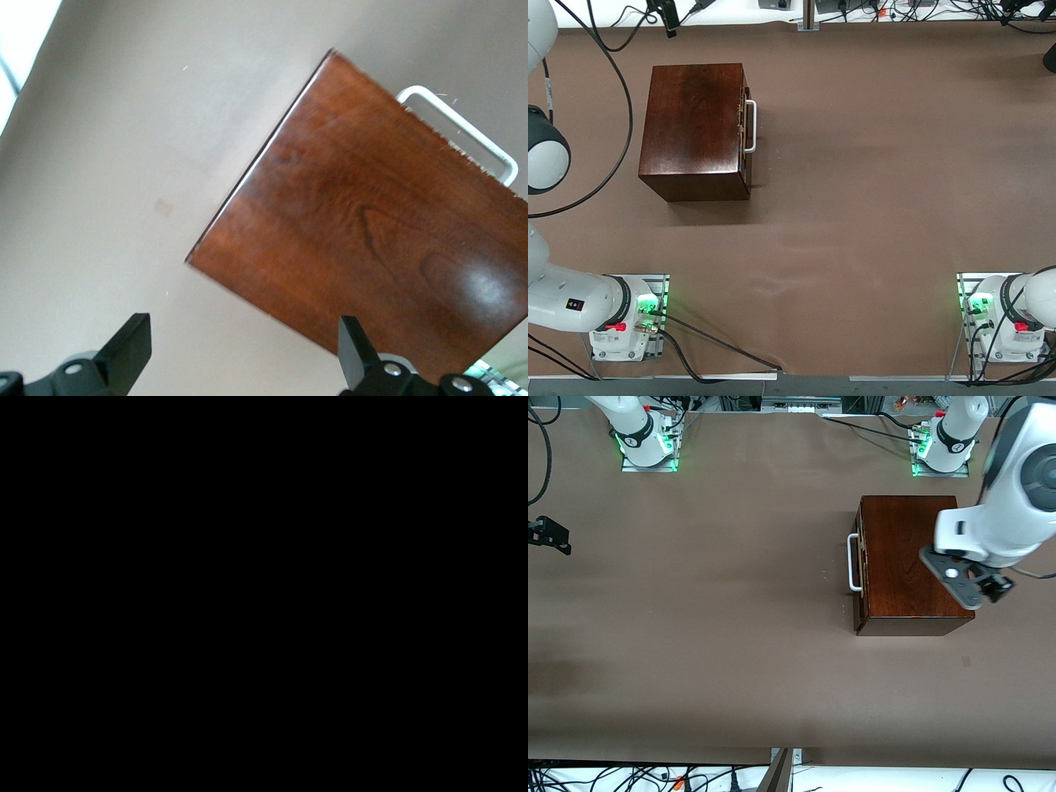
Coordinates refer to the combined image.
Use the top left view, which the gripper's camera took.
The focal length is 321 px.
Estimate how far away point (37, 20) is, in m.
0.468
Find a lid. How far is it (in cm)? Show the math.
Location: (380, 239)
Endpoints: (316, 343), (453, 148)
Span in the image = √((453 - 316)² + (343 - 148)²) = 238 px
Physical span ≈ 25.2 cm
Distance from the camera = focal length × physical span / span in the image = 321 × 25.2 / 238 = 34.0 cm
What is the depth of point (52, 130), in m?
0.518
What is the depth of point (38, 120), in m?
0.514
